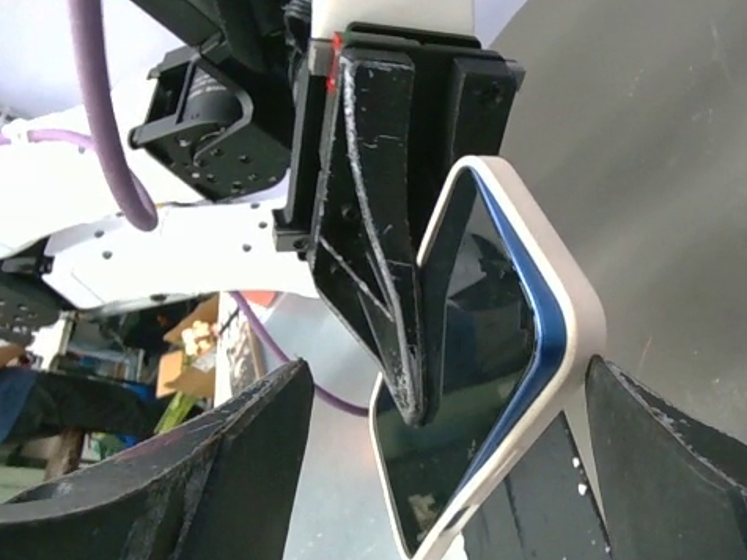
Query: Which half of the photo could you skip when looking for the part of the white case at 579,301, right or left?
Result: left
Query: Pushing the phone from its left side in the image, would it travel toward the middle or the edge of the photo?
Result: the edge
